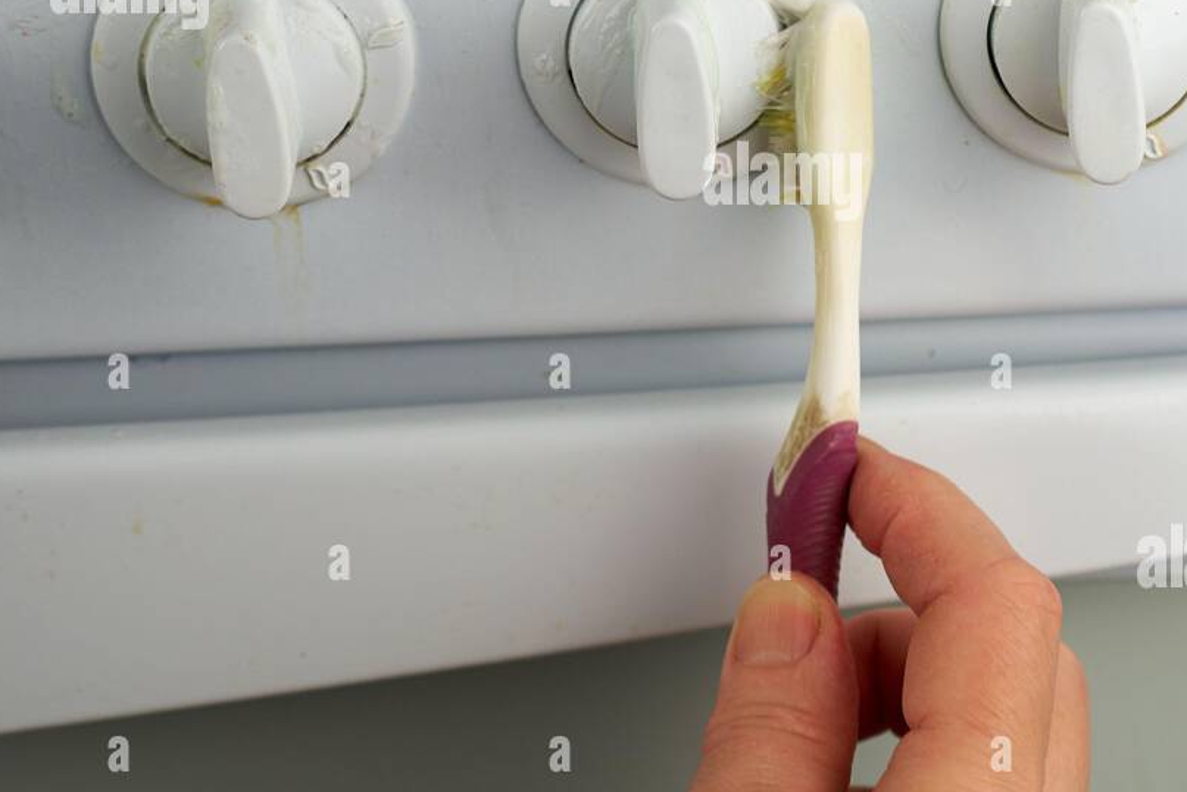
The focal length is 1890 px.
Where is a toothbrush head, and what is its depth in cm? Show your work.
Pixel: (825, 103)
Edge pixels: (818, 2), (840, 218)
Size in the image = √((840 − 818)² + (218 − 2)²) = 217 px
True size ≈ 4.0 cm
Distance from the camera = focal length × true size / size in the image = 1890 × 4.0 / 217 = 34.8 cm
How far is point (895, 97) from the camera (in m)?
0.374
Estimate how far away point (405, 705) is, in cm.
42.2
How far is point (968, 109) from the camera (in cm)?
37.3
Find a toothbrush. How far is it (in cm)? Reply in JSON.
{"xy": [833, 203], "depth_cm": 35.5}
